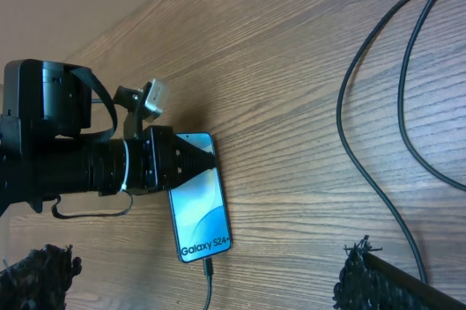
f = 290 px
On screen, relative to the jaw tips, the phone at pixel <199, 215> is higher.
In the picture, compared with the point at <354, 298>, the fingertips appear higher.
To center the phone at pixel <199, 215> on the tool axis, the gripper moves 1.4 cm left and 14.5 cm down.
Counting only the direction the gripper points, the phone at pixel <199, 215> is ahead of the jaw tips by 22.6 cm.
